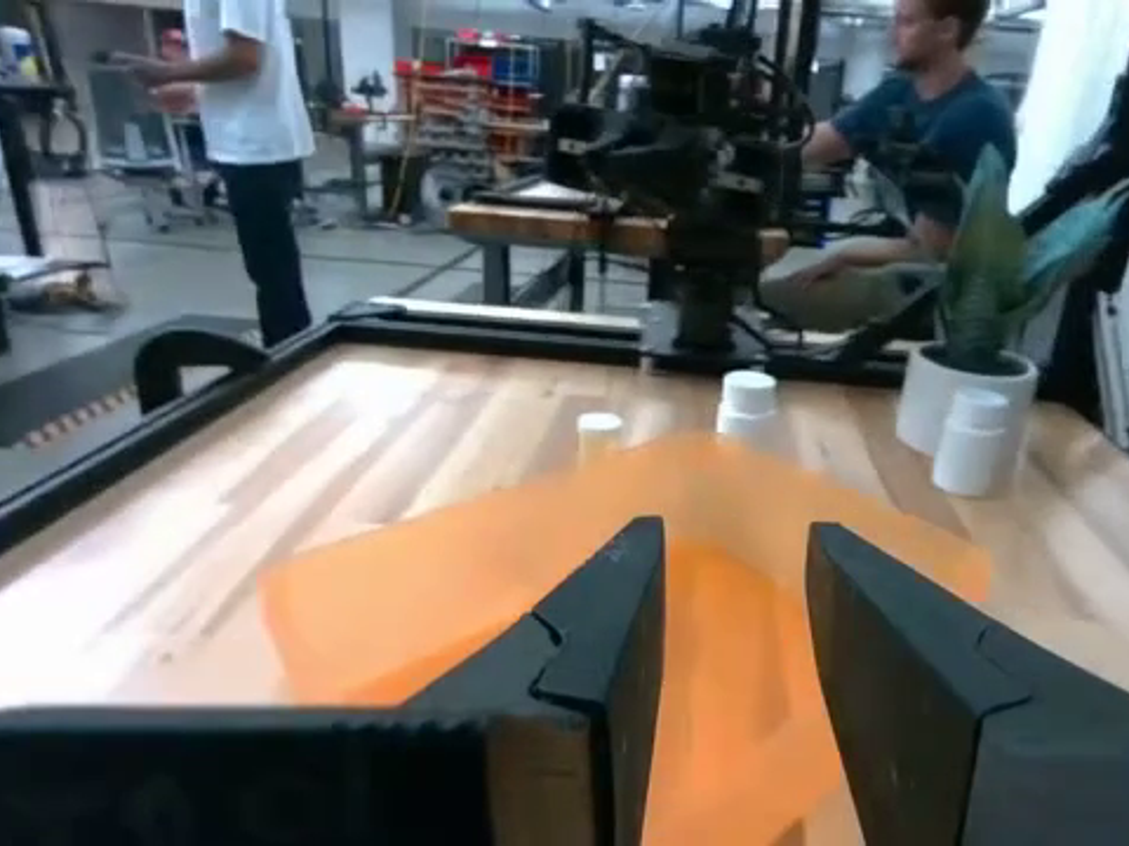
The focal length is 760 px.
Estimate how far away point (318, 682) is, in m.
0.33
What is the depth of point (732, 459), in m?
0.44
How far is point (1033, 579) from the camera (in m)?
0.46
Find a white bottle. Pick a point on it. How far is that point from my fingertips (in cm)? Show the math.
Where the fingertips would meet: pixel (746, 563), depth ~ 11.0 cm
White bottle: pixel (970, 461), depth ~ 54.4 cm
Ahead = object depth - fingertip depth = 54.4 - 11.0 = 43.4 cm
Right of the fingertips ~ 20.0 cm
Down from the fingertips ~ 0.4 cm
Distance = sqrt(ahead**2 + right**2 + down**2) = sqrt(43.4**2 + 20.0**2 + 0.4**2) = 47.8 cm
